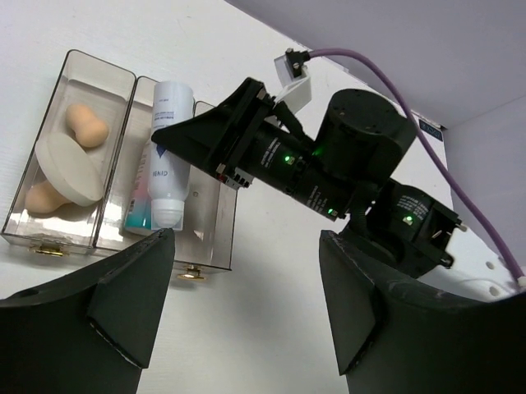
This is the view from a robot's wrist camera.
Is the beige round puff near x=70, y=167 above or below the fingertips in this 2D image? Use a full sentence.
The beige round puff near x=70, y=167 appears above the fingertips in the 2D image.
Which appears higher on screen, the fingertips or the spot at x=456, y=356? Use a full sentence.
The fingertips are higher in the picture.
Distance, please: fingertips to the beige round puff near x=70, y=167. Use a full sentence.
The beige round puff near x=70, y=167 is located 10.8 in from the end effector's fingertips.
